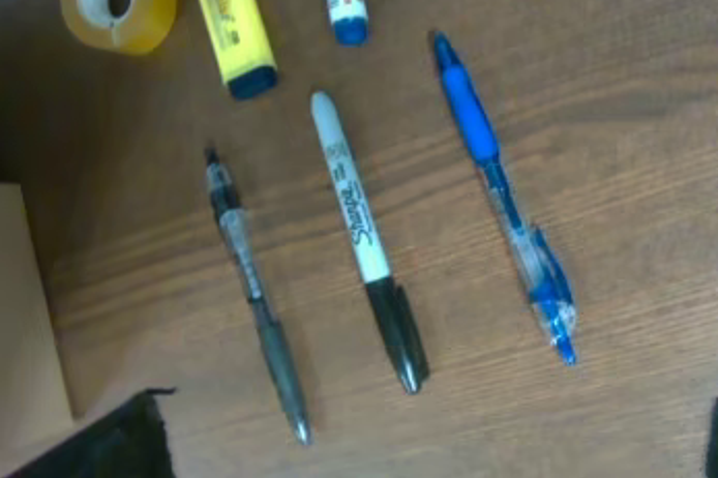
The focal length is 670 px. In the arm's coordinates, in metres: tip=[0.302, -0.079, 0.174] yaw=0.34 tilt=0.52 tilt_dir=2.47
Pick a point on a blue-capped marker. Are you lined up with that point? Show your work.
Blue-capped marker: at (545, 282)
Where the gripper would land: (580, 276)
Error right in the image ≈ -0.014 m
Error up in the image ≈ -0.003 m
Image right, in the arm's axes = (cos(yaw), sin(yaw)) = (cos(0.34), sin(0.34)) = (0.943, 0.333)
Image up, in the arm's axes = (-sin(yaw), cos(yaw)) = (-0.333, 0.943)
Move = error right * image right + error up * image up = -0.014 * (0.943, 0.333) + (-0.003) * (-0.333, 0.943) = (-0.012, -0.007) m
Target = tip + move = (0.302, -0.079) + (-0.012, -0.007) = (0.290, -0.086) m
Length of the move = sqrt((-0.012)^2 + (-0.007)^2) = 0.014 m
Lined up (within 0.02 m)? 0.014 < 0.02, so yes
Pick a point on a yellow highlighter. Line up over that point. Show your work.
Yellow highlighter: at (247, 63)
Where the gripper would land: (580, 276)
Error right in the image ≈ -0.147 m
Error up in the image ≈ 0.090 m
Image right, in the arm's axes = (cos(yaw), sin(yaw)) = (cos(0.34), sin(0.34)) = (0.943, 0.333)
Image up, in the arm's axes = (-sin(yaw), cos(yaw)) = (-0.333, 0.943)
Move = error right * image right + error up * image up = -0.147 * (0.943, 0.333) + 0.090 * (-0.333, 0.943) = (-0.169, 0.036) m
Target = tip + move = (0.302, -0.079) + (-0.169, 0.036) = (0.133, -0.043) m
Length of the move = sqrt((-0.169)^2 + 0.036^2) = 0.173 m
Lined up already (within 0.02 m)? 0.173 >= 0.02, so no
